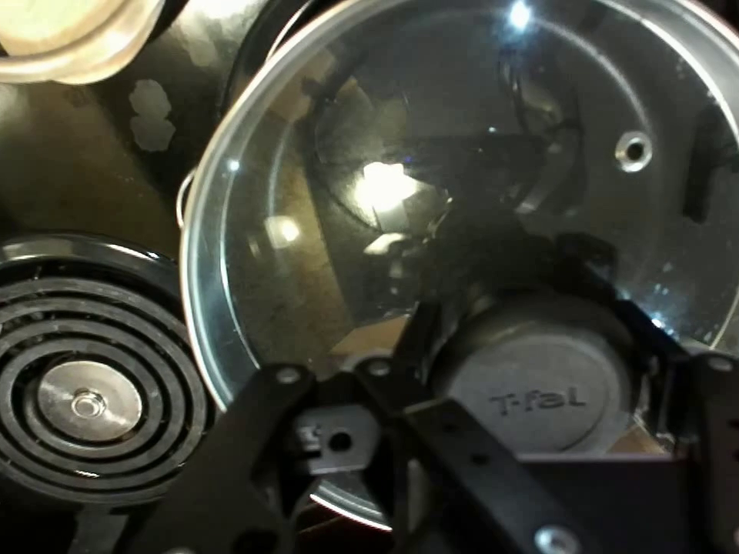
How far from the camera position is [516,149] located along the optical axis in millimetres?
175

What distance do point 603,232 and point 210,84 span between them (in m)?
0.184

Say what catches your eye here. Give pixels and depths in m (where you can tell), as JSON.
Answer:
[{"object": "round glass lid", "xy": [295, 154]}, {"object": "dark knob", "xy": [533, 392], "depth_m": 0.141}]

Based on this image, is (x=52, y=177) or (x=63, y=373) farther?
(x=63, y=373)

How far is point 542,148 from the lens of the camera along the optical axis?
17.4 cm

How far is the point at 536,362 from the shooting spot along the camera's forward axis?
0.139 metres

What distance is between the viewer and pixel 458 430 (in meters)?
0.092

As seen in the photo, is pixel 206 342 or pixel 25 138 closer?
pixel 206 342

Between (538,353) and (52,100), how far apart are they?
24.5 centimetres

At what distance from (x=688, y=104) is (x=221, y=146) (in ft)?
0.459

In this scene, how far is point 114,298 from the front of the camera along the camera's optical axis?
0.299 m

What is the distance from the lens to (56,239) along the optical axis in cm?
29.3

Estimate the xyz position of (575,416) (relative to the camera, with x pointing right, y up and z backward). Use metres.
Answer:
(0.053, -0.036, -0.142)

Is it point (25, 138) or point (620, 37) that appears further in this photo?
point (25, 138)

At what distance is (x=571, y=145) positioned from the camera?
173 millimetres

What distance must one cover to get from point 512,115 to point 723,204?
7.5 cm

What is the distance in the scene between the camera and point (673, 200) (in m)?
0.178

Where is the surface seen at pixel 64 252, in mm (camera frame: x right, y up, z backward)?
(-150, 12, -295)
